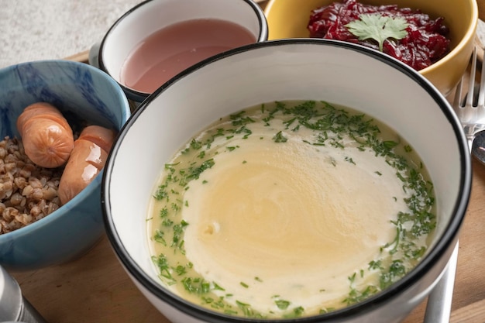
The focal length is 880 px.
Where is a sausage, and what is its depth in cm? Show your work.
Position in the image: (85, 160)
Opposite edges: (61, 203), (104, 128)
Apparent size = sqrt((104 - 61)^2 + (203 - 128)^2) = 86 px
Physical size: about 3.9 cm
Depth = focal length * physical size / apparent size = 880 * 3.9 / 86 = 39.9 cm
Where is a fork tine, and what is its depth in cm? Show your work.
Position in the image: (472, 80)
Opposite edges: (469, 105), (475, 47)
Apparent size = sqrt((475 - 469)^2 + (105 - 47)^2) = 58 px
Physical size: about 2.8 cm
Depth = focal length * physical size / apparent size = 880 * 2.8 / 58 = 42.5 cm
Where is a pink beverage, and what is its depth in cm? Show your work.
Position in the image: (179, 51)
Opposite edges: (120, 76), (241, 26)
Apparent size = sqrt((241 - 120)^2 + (76 - 26)^2) = 131 px
Physical size: about 7.1 cm
Depth = focal length * physical size / apparent size = 880 * 7.1 / 131 = 47.7 cm
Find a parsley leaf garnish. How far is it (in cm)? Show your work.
Position in the image: (378, 28)
Opposite edges: (345, 26), (405, 29)
Apparent size = sqrt((405 - 345)^2 + (29 - 26)^2) = 60 px
Physical size: about 3.0 cm
Depth = focal length * physical size / apparent size = 880 * 3.0 / 60 = 44.0 cm
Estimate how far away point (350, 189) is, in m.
0.362
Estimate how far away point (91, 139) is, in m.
0.412
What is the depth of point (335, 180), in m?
0.367
